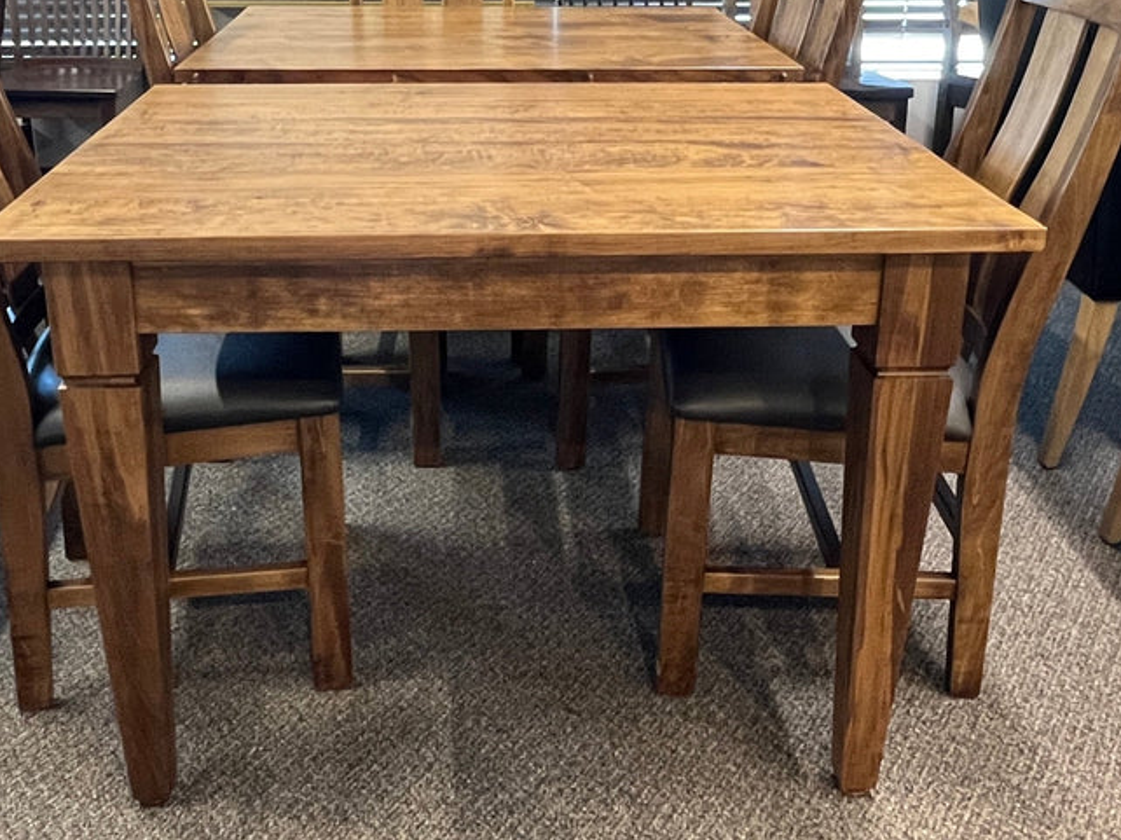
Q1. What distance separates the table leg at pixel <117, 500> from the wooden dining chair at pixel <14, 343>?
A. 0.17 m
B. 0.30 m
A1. B

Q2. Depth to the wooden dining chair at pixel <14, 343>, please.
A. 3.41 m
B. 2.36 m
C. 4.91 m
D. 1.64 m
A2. B

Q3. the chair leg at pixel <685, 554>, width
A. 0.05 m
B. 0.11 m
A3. A

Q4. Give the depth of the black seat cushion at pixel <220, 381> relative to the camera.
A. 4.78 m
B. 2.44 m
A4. B

